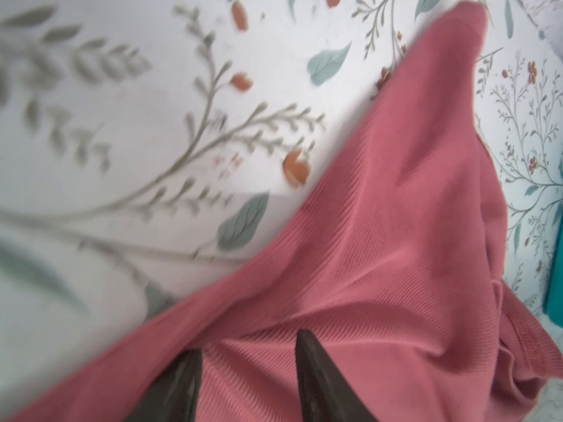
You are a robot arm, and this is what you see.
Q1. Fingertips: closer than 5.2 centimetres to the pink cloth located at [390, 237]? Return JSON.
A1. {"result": false}

